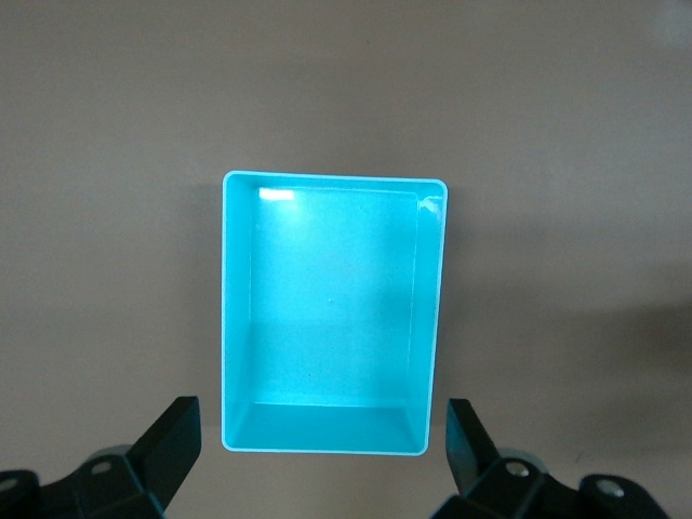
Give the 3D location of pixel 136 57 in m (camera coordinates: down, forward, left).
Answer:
(-0.258, 0.519, 0.266)

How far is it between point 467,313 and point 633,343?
0.247 metres

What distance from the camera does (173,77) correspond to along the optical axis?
0.524 m

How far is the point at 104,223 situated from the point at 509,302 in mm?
555

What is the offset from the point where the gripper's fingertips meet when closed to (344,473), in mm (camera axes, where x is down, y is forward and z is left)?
(241, 442, -3)

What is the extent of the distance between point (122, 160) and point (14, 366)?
1.048 feet

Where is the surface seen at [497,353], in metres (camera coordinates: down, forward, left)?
(0.125, 0.589, -0.209)

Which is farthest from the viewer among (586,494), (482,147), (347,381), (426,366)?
(347,381)

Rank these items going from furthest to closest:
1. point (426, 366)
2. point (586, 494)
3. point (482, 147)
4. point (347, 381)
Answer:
1. point (347, 381)
2. point (482, 147)
3. point (426, 366)
4. point (586, 494)

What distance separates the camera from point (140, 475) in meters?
0.111

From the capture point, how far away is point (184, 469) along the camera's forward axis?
0.139 m

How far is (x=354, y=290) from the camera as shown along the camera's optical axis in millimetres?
569

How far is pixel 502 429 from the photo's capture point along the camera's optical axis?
605mm

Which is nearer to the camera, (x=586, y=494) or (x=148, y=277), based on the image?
(x=586, y=494)

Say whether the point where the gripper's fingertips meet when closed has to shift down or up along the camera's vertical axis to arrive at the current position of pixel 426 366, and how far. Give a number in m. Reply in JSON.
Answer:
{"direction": "down", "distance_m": 0.061}

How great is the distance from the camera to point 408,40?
52.8 centimetres

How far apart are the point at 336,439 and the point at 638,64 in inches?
24.35

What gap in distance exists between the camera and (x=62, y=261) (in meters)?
0.549

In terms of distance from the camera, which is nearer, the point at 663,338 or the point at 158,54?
the point at 158,54

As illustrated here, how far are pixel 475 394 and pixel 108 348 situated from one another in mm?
514

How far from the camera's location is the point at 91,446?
0.586m

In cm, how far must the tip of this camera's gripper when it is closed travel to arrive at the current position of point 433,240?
36.0

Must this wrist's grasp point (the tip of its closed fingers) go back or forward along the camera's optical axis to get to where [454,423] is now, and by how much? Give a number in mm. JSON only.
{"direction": "back", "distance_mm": 27}

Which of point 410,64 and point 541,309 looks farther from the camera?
point 541,309

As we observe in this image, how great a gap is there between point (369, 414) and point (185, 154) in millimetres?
424

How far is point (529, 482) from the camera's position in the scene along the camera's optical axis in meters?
0.099

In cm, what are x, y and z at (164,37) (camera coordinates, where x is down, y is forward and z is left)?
(-28.2, 51.7, 23.0)
